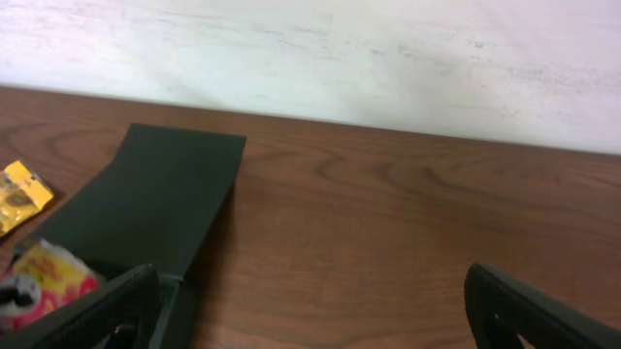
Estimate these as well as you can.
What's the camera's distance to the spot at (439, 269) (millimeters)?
About 422 mm
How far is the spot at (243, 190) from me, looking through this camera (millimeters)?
About 475 mm
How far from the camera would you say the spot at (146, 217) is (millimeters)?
About 403 mm
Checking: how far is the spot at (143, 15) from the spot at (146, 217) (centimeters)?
About 28.5 cm
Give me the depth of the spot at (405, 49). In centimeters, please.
About 43.0 cm
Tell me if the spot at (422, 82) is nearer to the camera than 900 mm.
Yes
